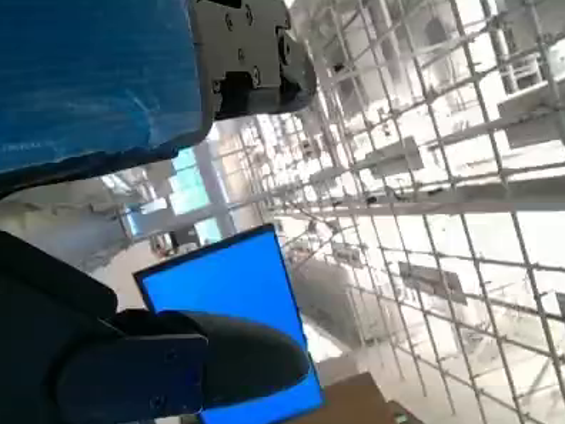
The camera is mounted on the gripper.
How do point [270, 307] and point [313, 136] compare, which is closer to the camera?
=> Point [270, 307].
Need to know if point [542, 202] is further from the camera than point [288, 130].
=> Nope.
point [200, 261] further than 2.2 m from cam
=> Nope.
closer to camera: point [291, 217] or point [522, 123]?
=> Point [522, 123].
